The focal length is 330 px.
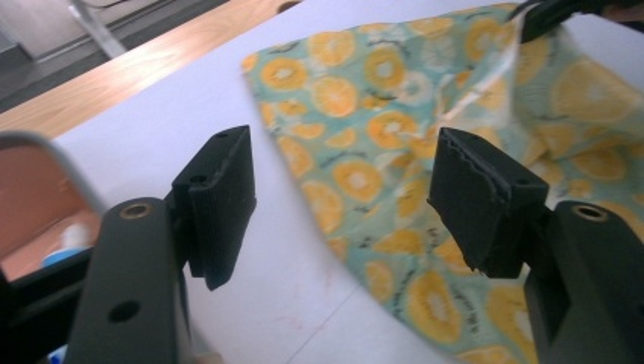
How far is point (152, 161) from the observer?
29.7cm

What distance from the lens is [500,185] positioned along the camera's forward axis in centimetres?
7.9

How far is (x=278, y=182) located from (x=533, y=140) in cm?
22.6

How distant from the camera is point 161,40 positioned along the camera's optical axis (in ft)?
1.360

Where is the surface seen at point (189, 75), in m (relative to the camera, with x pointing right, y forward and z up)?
(-0.143, 0.356, 0.116)

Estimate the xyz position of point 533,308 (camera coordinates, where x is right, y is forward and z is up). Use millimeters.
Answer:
(48, 73, -28)

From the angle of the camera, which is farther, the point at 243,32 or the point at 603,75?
the point at 243,32

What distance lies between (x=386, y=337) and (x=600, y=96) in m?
0.248

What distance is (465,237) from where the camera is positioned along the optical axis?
0.093 metres

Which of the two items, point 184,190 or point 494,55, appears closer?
point 184,190

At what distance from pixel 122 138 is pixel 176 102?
0.207 ft

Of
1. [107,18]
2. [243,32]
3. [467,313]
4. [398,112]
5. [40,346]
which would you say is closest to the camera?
[40,346]

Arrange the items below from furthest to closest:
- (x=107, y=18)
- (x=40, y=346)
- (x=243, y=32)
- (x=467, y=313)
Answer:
(x=107, y=18) > (x=243, y=32) > (x=467, y=313) > (x=40, y=346)

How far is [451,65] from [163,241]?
351 mm

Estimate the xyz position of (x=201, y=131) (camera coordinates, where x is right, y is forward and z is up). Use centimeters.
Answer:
(-11.5, 31.6, 4.8)

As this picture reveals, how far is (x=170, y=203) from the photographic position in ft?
0.260

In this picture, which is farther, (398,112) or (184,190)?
(398,112)

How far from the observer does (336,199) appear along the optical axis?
0.884 ft

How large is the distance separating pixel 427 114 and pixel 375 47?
0.090 meters

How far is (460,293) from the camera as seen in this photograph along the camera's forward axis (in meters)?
0.234

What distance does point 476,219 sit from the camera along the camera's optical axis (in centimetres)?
8.8

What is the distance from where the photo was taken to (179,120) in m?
0.323

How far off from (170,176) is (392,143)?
0.200 m
